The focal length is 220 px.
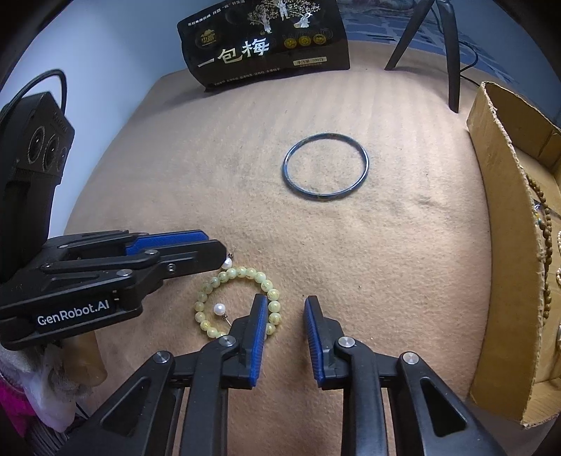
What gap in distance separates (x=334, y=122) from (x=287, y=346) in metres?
0.197

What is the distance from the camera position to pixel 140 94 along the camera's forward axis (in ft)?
1.265

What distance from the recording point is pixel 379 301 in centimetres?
11.8

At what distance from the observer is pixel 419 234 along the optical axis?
0.125 m

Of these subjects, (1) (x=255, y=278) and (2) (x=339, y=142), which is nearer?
(1) (x=255, y=278)

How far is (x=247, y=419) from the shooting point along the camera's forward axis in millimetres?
110

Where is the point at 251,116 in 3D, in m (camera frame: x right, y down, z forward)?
(-0.036, -0.148, 0.219)

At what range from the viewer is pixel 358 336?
0.114m

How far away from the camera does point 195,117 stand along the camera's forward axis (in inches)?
10.17

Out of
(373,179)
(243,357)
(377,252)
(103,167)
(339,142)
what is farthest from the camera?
(103,167)

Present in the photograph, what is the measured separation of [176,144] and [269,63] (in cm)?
17.4

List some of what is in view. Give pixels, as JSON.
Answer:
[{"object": "pale-green beaded bracelet", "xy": [238, 302]}]

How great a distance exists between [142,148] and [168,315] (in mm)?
284

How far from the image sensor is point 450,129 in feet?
0.485

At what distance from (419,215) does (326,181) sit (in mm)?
75

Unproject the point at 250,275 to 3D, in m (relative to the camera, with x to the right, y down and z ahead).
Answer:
(-0.022, 0.021, 0.144)

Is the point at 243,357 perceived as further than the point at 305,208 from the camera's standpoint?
No

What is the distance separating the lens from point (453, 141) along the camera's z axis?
142 mm
